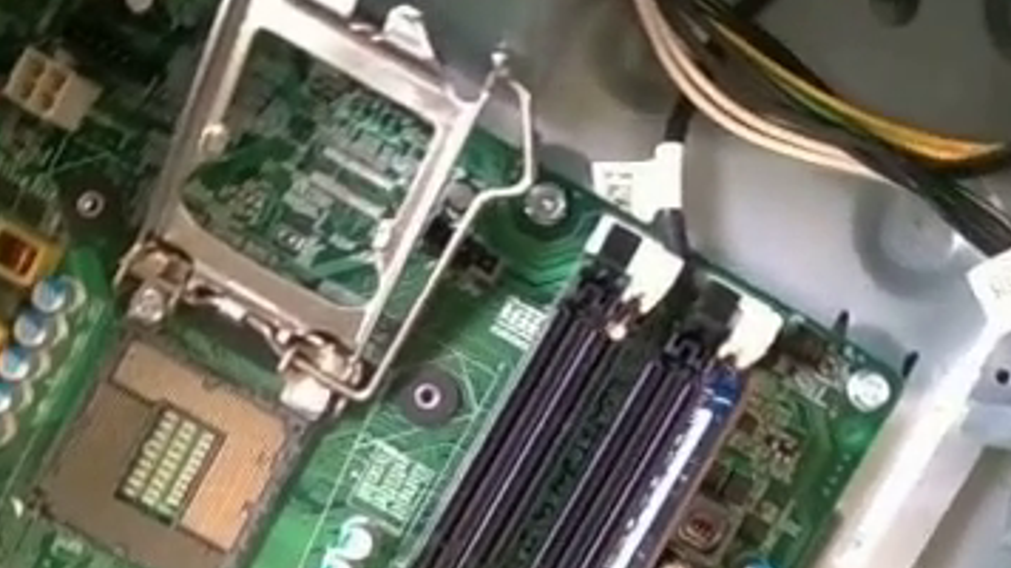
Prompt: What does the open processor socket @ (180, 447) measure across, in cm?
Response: ~4.0 centimeters

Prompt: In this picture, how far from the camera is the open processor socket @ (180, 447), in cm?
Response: ~21.9 centimeters

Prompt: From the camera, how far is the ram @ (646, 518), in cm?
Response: ~19.7 centimeters

